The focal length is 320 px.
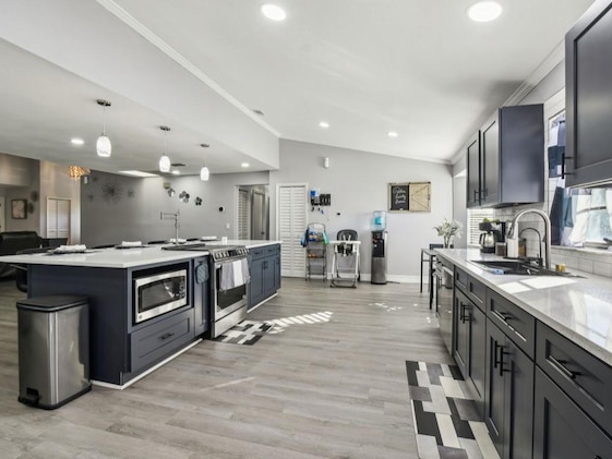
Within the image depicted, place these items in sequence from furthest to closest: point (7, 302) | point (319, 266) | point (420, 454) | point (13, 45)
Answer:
point (319, 266), point (7, 302), point (13, 45), point (420, 454)

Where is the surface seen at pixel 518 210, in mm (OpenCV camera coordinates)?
(2030, -176, 3058)

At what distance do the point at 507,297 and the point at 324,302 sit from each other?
11.9ft

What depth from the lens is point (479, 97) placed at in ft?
10.5

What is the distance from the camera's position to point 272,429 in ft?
6.10

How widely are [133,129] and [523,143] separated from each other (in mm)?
4123

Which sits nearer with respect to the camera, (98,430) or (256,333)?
(98,430)

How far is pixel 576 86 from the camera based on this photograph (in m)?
1.43

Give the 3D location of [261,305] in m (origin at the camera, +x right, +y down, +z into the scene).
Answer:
(-0.65, 1.11, 4.63)

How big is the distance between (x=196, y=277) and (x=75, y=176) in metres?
5.26

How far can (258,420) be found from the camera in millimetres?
1938

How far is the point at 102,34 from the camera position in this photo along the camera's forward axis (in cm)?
259

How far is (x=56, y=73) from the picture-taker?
2408 mm

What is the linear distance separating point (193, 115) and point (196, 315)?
7.88 feet

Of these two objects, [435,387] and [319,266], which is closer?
[435,387]

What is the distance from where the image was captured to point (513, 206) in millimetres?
3150

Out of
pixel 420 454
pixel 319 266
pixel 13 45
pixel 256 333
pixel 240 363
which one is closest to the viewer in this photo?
pixel 420 454

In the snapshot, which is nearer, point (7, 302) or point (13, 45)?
point (13, 45)

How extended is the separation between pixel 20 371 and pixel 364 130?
4888mm

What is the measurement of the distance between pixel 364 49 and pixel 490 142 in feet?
4.48

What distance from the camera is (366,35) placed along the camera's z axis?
2429 mm

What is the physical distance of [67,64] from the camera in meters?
2.33

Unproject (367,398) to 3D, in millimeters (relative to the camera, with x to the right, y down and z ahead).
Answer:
(417, 1157, 2184)
